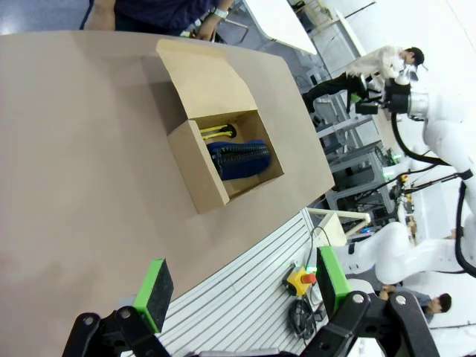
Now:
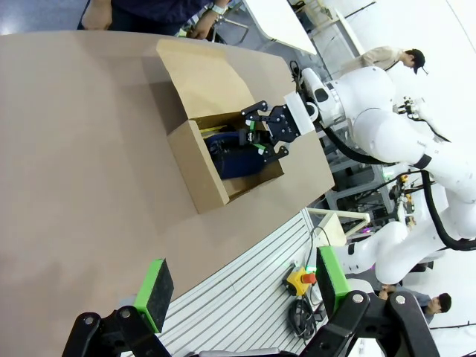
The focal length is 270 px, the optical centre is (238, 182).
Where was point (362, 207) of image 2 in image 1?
[362, 207]
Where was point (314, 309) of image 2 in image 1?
[314, 309]
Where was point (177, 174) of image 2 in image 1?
[177, 174]
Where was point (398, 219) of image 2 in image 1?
[398, 219]
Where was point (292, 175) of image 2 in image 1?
[292, 175]
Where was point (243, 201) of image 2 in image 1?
[243, 201]
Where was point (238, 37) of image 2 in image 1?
[238, 37]
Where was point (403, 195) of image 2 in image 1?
[403, 195]
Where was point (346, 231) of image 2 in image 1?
[346, 231]
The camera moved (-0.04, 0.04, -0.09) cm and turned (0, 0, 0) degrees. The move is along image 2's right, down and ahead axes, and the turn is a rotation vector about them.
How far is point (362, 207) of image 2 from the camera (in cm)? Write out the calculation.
Same point in image 1: (362, 207)
Lens distortion: too large to triangulate
Estimated depth ≈ 260.1 cm
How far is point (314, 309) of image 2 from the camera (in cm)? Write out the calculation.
Same point in image 1: (314, 309)
Lens distortion: too large to triangulate
Estimated depth ≈ 96.5 cm
